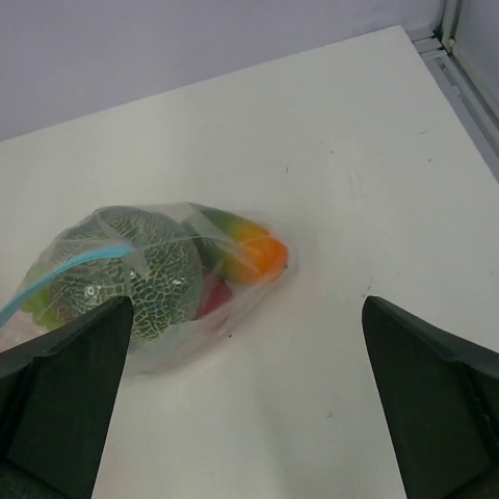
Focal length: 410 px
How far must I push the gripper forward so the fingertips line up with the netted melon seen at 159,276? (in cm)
Still 8.4 cm.

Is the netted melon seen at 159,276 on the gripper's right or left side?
I'm going with left.

